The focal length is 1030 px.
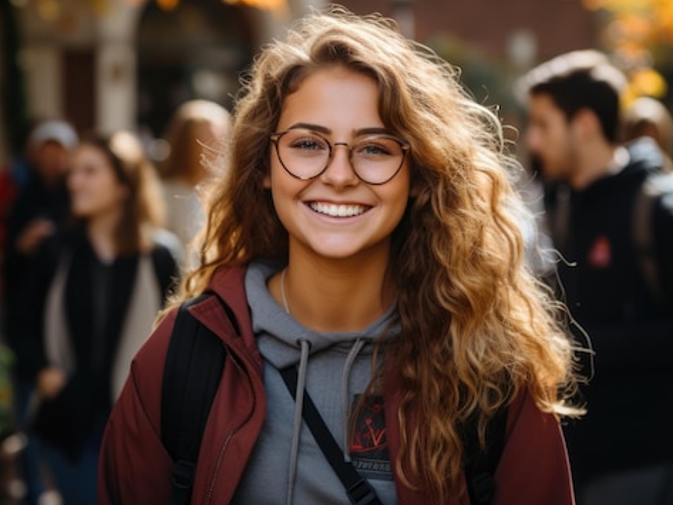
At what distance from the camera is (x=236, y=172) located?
7.93 feet

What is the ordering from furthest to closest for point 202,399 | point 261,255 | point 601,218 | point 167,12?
point 167,12 → point 601,218 → point 261,255 → point 202,399

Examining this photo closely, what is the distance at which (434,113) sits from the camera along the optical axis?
7.32 feet

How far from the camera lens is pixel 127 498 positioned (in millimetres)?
2114

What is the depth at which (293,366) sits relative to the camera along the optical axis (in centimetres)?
213

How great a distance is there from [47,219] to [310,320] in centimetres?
406

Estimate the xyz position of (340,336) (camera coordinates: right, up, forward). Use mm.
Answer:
(9, -174, 2149)

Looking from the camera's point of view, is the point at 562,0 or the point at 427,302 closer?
the point at 427,302

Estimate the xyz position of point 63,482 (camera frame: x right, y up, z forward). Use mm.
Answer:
(-1126, -950, 4278)

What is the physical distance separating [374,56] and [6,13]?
528 inches

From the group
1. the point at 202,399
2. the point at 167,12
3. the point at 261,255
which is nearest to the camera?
the point at 202,399

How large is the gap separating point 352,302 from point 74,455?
7.46ft

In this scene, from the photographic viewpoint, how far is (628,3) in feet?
28.7

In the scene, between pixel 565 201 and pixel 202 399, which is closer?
pixel 202 399

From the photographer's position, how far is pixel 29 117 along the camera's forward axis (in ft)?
48.5

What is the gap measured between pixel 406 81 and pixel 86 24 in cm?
1447

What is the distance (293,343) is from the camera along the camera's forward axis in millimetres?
2132

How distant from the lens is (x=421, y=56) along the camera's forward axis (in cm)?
243

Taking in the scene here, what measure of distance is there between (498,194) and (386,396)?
1.97ft

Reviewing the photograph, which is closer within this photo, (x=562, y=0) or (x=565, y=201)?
(x=565, y=201)

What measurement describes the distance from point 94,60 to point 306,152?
1471 centimetres

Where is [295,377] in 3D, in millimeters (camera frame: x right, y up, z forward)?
(-84, -255, 2109)

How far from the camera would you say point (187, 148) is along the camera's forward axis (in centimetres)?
523
